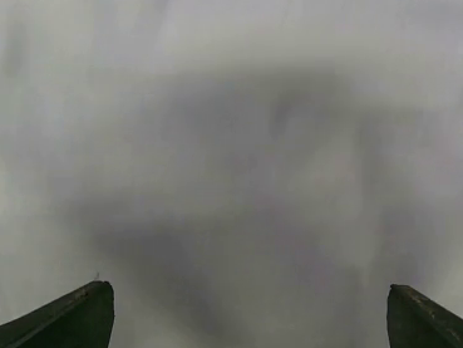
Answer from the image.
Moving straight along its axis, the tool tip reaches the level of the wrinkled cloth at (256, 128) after 1.8 in.
